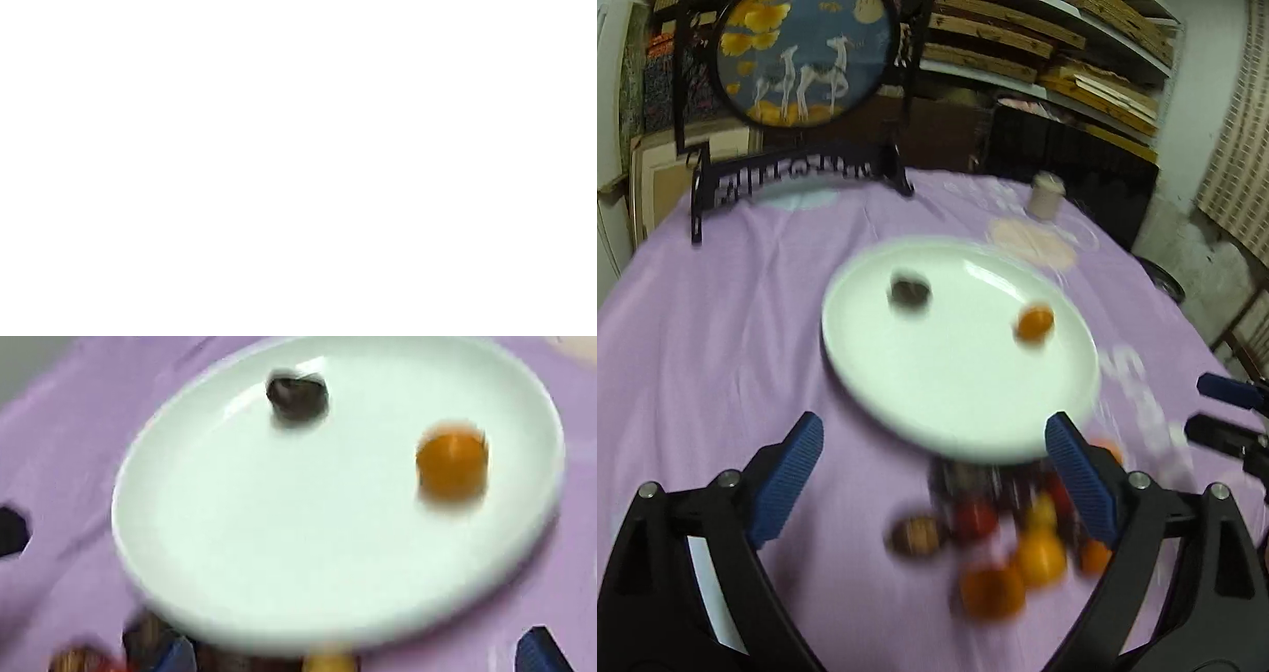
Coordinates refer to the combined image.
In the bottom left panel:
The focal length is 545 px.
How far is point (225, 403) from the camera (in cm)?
36.8
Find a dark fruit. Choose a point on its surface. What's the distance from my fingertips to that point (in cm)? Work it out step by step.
Where the fingertips would meet: pixel (363, 647), depth ~ 12.9 cm
Dark fruit: pixel (298, 395), depth ~ 34.1 cm
Ahead = object depth - fingertip depth = 34.1 - 12.9 = 21.2 cm
Right of the fingertips ~ -4.0 cm
Down from the fingertips ~ -10.2 cm
Total distance = sqrt(ahead**2 + right**2 + down**2) = sqrt(21.2**2 + (-4.0)**2 + (-10.2)**2) = 23.9 cm
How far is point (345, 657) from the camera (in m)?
0.22
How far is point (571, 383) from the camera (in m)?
0.35
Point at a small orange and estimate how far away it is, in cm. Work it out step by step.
Position in the image: (453, 462)
Opposite edges: (452, 425), (452, 506)
Span in pixels = 506 - 425 = 81 px
Actual span ~ 4.2 cm
Depth = focal length * actual span / span in pixels = 545 * 4.2 / 81 = 28.3 cm
